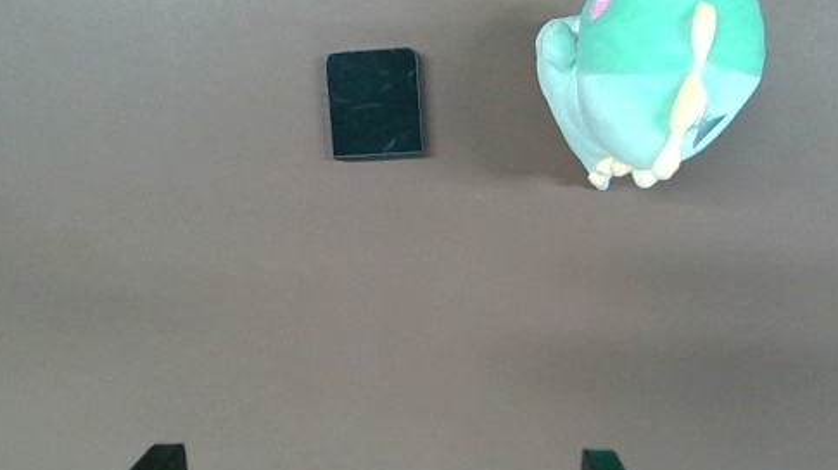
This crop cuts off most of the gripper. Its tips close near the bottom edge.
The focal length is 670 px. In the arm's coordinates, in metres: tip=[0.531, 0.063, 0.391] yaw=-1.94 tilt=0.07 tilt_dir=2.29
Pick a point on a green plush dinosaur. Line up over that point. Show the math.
Green plush dinosaur: at (655, 63)
Spot straight below the gripper: (431, 210)
Error right in the picture ≈ 0.125 m
Error up in the picture ≈ 0.106 m
Picture right, in the arm's axes = (cos(yaw), sin(yaw)) = (cos(-1.94), sin(-1.94)) = (-0.361, -0.933)
Picture up, in the arm's axes = (-sin(yaw), cos(yaw)) = (0.933, -0.361)
Move = error right * picture right + error up * picture up = 0.125 * (-0.361, -0.933) + 0.106 * (0.933, -0.361) = (0.054, -0.155) m
Goal = tip + move = (0.531, 0.063) + (0.054, -0.155) = (0.585, -0.092) m
Length of the move = sqrt(0.054^2 + (-0.155)^2) = 0.164 m
Already lined up (within 0.02 m)? 0.164 >= 0.02, so no
